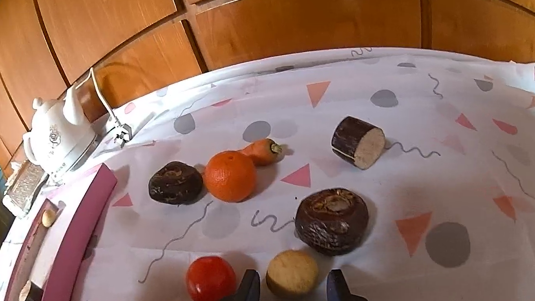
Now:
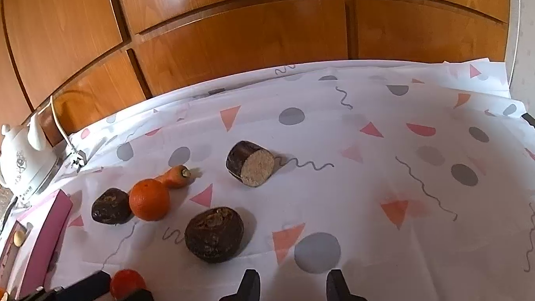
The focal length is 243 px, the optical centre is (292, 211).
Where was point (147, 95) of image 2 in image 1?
[203, 69]
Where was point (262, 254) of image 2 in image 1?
[390, 245]
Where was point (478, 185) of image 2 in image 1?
out of view
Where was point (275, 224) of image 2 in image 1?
[396, 211]
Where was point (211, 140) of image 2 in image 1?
[295, 115]
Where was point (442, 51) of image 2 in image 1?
[506, 51]
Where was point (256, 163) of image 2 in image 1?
[370, 142]
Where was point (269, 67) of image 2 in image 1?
[341, 48]
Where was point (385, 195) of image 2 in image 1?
[494, 189]
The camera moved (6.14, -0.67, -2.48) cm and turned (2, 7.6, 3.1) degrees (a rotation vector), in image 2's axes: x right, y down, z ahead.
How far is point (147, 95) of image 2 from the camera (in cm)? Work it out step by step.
Match in image 1: (203, 69)
Lens distortion: too large to triangulate
Depth by eye ≈ 37.2 cm
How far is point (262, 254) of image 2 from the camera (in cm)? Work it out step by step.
Match in image 1: (390, 245)
Lens distortion: too large to triangulate
Depth by eye ≈ 16.3 cm
